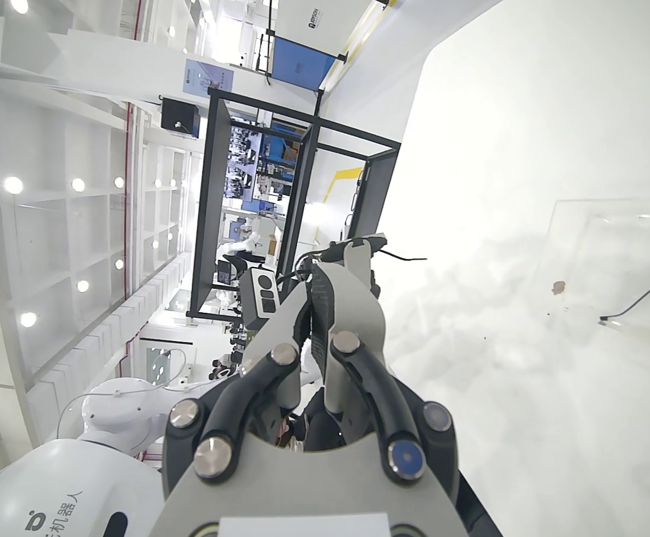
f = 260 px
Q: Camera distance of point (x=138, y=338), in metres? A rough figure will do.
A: It's roughly 4.16 m from the lens.
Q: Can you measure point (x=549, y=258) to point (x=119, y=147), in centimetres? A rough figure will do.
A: Just about 496 cm.
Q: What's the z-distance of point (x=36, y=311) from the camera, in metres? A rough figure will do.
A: 2.62 m from the camera.
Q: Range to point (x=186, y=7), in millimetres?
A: 3712 mm or so.
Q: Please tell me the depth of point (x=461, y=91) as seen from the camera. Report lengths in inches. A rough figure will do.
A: I'd say 16 in.
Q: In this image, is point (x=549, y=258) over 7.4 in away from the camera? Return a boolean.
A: True
